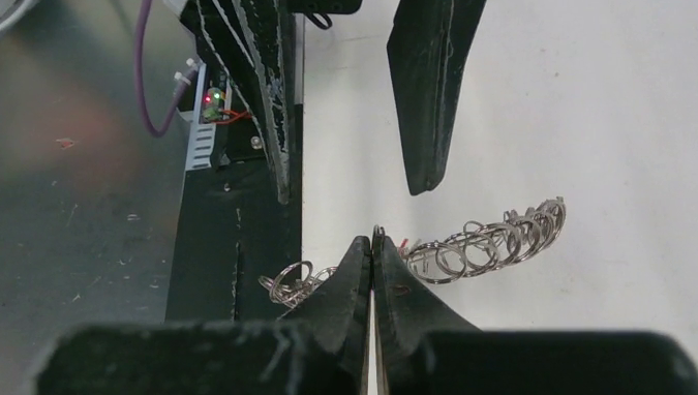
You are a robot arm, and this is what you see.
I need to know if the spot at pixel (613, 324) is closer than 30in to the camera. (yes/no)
Yes

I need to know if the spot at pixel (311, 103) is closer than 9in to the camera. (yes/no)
No

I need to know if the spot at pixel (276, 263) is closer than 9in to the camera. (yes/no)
No

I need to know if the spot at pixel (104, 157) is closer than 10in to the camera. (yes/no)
No

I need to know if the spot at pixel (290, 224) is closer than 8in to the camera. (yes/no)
No

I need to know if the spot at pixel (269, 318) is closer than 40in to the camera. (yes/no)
Yes

